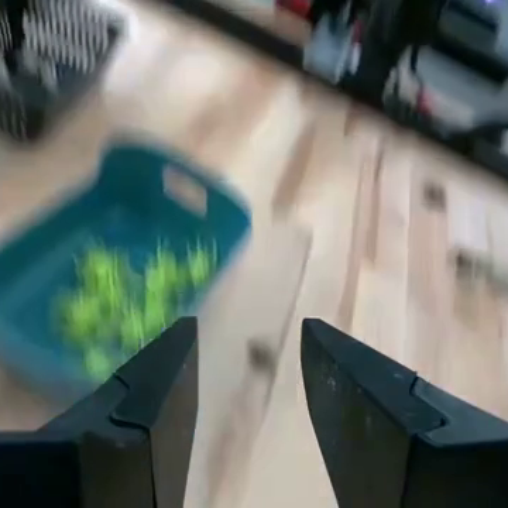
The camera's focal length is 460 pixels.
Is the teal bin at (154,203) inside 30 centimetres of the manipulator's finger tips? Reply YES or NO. YES
